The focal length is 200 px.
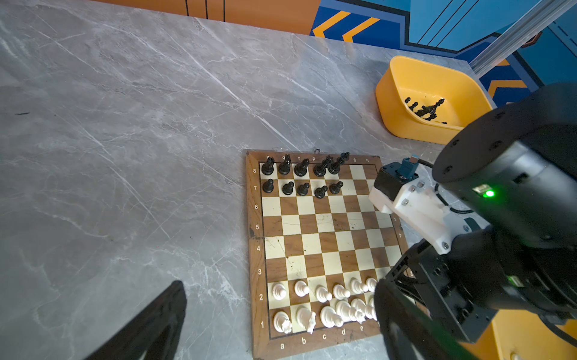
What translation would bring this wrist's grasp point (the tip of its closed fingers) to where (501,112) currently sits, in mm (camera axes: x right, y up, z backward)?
(139, 88, -32)

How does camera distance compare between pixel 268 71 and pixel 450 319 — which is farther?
pixel 268 71

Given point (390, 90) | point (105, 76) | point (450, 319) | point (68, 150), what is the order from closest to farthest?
point (450, 319) < point (68, 150) < point (105, 76) < point (390, 90)

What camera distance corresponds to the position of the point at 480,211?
12.3 centimetres

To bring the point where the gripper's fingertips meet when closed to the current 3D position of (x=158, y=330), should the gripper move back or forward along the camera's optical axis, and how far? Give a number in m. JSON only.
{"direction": "back", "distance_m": 0.021}

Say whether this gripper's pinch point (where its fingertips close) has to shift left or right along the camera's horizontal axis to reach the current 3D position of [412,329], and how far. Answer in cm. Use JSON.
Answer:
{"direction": "right", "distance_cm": 4.6}

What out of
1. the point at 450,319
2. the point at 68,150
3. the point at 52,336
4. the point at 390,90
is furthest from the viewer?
the point at 390,90

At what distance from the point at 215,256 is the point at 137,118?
222 millimetres

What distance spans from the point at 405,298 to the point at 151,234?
0.268 meters

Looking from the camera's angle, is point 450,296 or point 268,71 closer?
point 450,296

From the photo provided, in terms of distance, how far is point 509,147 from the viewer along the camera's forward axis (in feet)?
0.344

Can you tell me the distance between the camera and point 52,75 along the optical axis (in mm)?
293

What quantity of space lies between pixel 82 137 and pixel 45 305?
0.186m

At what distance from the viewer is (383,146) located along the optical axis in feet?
1.321

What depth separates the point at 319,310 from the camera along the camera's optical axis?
0.805 feet

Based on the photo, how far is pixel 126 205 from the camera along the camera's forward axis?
253 mm

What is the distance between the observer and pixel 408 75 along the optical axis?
1.502 feet

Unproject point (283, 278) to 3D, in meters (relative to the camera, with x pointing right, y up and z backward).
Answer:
(0.002, -0.118, -0.249)

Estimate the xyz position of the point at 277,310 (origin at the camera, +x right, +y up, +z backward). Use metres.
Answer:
(-0.005, -0.146, -0.235)

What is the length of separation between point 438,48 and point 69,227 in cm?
89.4

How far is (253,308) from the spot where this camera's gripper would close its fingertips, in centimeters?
16.6

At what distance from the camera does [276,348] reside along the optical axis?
22.2 centimetres

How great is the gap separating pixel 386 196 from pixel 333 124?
20.3 centimetres

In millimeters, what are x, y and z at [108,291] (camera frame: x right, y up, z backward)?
(-186, -116, -218)

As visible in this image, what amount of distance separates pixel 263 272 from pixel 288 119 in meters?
0.243

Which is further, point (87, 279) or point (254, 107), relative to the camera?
point (254, 107)

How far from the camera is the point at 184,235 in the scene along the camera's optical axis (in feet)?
0.840
